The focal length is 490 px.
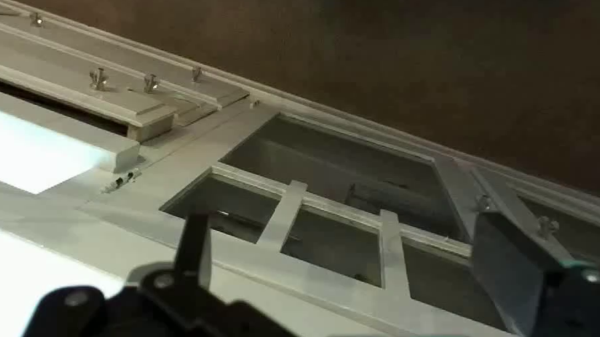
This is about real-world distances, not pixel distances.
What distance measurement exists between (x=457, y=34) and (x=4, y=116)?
43.50 inches

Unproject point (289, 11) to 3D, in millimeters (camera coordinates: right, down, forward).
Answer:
(-30, -435, 1352)

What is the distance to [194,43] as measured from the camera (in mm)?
1418

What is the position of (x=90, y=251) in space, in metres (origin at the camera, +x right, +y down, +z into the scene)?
(-0.149, 0.059, 0.336)

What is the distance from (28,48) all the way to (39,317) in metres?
0.860

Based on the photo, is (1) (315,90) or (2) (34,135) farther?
(1) (315,90)

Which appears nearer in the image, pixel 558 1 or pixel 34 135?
pixel 34 135

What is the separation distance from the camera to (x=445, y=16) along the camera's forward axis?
1.297m

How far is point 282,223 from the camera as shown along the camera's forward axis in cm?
55.3

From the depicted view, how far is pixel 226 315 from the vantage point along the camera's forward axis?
0.307ft

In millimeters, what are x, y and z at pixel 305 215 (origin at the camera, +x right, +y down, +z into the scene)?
(6, 60, 626)

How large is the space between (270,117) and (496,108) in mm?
631

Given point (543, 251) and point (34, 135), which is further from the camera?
point (34, 135)

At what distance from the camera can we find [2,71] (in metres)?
0.638

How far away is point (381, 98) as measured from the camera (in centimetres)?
137.8

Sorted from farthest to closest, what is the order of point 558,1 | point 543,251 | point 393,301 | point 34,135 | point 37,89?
point 558,1, point 37,89, point 34,135, point 393,301, point 543,251

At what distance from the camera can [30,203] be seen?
1.202 feet

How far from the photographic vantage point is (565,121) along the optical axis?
1.329 meters

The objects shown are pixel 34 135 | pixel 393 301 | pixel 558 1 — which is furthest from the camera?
pixel 558 1

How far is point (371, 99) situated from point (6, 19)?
928 mm

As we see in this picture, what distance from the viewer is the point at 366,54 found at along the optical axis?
1.352m

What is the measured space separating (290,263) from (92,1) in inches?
51.44

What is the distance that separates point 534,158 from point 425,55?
1.306 feet
